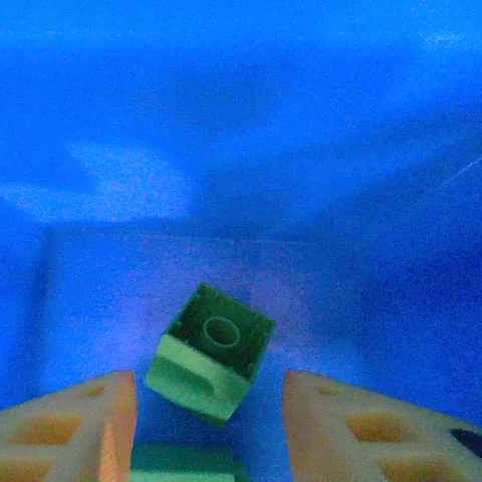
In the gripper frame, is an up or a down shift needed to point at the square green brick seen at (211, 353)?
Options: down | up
down
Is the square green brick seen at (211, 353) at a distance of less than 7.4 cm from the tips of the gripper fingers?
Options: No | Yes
Yes
